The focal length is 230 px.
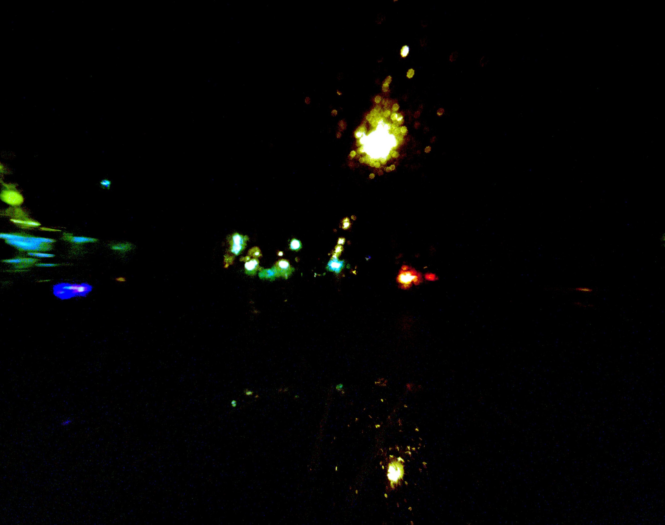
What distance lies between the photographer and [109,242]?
5157 millimetres

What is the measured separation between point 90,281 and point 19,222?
2064mm

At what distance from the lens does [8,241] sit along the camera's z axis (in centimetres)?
365

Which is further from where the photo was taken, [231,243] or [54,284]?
[231,243]

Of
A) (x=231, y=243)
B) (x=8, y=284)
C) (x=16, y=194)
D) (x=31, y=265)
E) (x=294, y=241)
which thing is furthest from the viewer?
(x=294, y=241)

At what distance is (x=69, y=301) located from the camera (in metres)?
4.63

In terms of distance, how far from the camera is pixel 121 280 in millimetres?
5951

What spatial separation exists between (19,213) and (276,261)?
20438 millimetres

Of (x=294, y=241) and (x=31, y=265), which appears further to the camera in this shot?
(x=294, y=241)

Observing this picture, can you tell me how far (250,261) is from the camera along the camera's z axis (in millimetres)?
21770

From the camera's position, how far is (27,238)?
12.3 ft

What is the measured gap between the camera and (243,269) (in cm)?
2153

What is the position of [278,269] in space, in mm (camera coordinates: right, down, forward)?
(-5669, 447, 23795)

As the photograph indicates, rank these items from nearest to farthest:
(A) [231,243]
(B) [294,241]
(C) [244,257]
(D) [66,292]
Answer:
(D) [66,292] → (C) [244,257] → (A) [231,243] → (B) [294,241]

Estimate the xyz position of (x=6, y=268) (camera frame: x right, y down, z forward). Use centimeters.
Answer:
(-520, 5, 371)

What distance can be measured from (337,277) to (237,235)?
13.5 meters

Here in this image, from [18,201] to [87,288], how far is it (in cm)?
215

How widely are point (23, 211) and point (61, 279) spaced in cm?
165

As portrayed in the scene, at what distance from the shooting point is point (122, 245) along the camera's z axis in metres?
5.58

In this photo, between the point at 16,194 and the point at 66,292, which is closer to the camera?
the point at 16,194

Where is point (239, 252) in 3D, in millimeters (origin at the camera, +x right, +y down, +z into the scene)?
(-6963, -922, 17302)

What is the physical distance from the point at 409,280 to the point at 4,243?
920cm

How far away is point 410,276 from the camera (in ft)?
27.1
